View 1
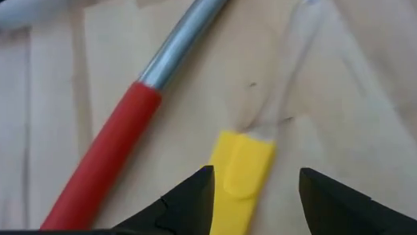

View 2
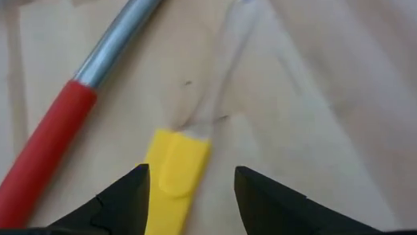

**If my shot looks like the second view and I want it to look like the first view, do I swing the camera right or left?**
left

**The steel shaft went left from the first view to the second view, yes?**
yes

